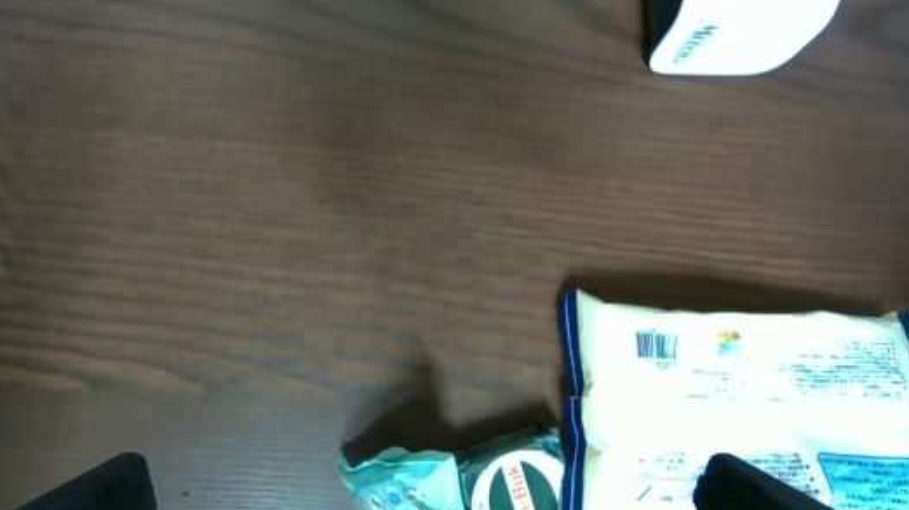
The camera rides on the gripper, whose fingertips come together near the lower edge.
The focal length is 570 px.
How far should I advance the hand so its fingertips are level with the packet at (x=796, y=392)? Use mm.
176 mm
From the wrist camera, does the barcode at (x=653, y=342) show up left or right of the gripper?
right
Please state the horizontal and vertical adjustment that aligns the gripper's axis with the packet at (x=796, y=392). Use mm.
202 mm right and 111 mm down
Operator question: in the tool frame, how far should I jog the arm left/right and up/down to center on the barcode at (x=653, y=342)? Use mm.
116 mm right and 74 mm down
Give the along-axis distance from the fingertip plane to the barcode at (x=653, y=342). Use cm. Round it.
17 cm
